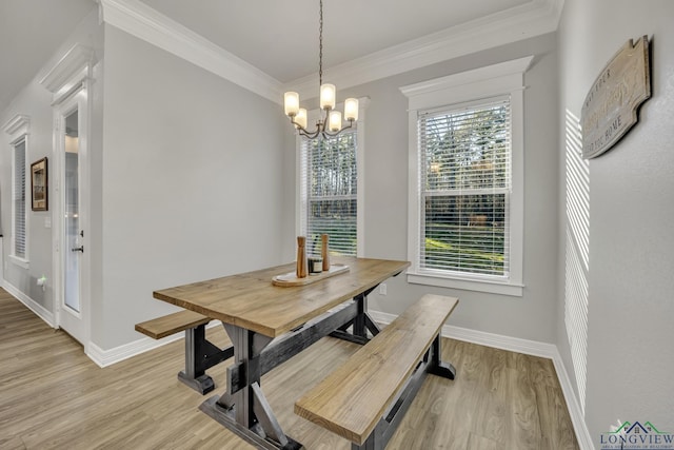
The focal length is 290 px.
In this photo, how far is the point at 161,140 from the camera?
2.72 metres

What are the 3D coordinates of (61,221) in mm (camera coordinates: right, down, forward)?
(-2803, -32, 2984)

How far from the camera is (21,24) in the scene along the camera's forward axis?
9.13ft

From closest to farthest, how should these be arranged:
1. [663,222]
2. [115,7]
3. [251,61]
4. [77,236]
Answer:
[663,222] → [115,7] → [77,236] → [251,61]

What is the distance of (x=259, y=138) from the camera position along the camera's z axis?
12.2 ft

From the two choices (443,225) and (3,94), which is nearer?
(443,225)

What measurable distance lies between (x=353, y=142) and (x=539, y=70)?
73.9 inches

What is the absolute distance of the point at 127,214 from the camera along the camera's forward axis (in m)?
2.50

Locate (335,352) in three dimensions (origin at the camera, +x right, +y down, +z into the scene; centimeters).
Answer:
(-1, 113, 260)

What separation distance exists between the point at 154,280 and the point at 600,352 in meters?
3.18

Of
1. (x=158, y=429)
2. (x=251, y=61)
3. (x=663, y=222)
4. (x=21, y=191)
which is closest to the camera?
(x=663, y=222)

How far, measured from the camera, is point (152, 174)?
2658mm

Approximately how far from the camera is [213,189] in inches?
126

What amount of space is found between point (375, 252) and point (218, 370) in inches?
75.3

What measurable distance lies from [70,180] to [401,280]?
3.52m

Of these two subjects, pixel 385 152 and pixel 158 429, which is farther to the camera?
pixel 385 152

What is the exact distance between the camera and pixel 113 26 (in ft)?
7.82

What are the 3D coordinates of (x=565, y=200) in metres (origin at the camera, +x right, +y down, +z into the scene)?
(1.69, -0.18, 2.17)

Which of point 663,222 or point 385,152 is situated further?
point 385,152

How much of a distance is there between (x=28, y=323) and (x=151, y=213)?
2.33 metres

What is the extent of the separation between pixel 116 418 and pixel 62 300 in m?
2.03

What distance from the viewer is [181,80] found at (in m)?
2.88

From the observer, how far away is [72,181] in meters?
2.88
